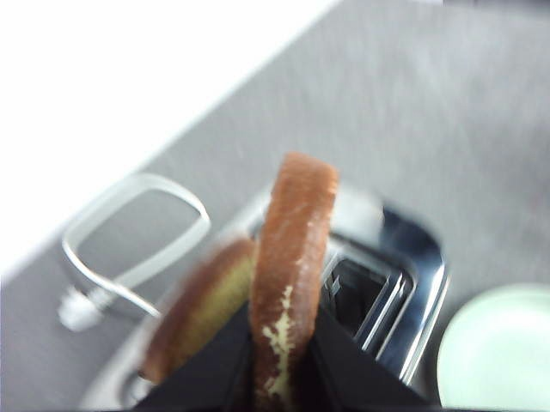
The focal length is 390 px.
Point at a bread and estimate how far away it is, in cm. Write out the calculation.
Location: (285, 289)
Edge pixels: (253, 277), (319, 287)
Span in pixels = √((319 - 253)² + (287 - 277)²) = 67 px
Actual span ≈ 1.4 cm
Distance = focal length × actual span / span in pixels = 390 × 1.4 / 67 = 8.1 cm
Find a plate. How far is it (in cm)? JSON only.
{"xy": [493, 358], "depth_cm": 38.1}
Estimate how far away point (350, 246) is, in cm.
27.0
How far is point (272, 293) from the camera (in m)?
0.080
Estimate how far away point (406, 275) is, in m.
0.250
